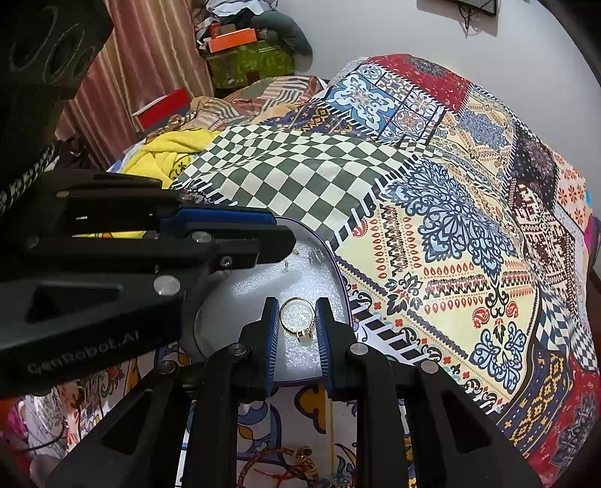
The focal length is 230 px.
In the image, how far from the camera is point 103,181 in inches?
3.39

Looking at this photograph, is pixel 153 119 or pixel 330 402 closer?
pixel 330 402

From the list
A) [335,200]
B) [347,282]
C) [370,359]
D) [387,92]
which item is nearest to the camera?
[370,359]

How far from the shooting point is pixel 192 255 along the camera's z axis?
65mm

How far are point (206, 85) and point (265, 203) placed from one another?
1.697 meters

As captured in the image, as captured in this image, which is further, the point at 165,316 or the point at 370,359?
the point at 370,359

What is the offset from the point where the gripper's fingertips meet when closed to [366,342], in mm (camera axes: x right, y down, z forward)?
(44, 22, 1)

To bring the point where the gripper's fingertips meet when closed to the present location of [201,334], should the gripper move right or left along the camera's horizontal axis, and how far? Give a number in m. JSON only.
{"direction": "left", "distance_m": 0.053}

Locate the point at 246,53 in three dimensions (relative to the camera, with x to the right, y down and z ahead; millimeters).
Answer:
(-268, -1135, 974)

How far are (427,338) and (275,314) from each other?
0.090 metres

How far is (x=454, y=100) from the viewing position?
0.341m

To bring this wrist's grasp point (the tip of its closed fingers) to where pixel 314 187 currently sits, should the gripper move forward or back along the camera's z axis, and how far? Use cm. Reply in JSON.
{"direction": "forward", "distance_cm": 4.5}

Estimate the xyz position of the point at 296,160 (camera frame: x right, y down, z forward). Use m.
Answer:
(0.003, -0.072, 0.180)

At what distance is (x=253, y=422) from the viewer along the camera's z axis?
4.21 inches

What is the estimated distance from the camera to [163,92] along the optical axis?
1.188 metres

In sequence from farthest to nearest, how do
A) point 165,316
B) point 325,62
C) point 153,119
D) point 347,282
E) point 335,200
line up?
1. point 325,62
2. point 153,119
3. point 335,200
4. point 347,282
5. point 165,316

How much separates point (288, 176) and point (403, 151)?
0.390ft

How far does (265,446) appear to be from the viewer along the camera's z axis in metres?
0.098

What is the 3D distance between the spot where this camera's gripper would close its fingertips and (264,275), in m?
0.029

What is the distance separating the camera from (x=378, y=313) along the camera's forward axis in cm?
13.2

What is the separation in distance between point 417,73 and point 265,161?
477mm

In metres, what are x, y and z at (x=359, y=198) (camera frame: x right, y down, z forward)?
(0.048, -0.036, 0.161)

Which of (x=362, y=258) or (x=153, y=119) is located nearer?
(x=362, y=258)

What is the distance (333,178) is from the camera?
171mm

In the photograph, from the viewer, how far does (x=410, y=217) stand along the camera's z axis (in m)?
0.147

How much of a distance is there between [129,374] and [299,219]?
18.1 cm

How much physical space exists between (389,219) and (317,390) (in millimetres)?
122
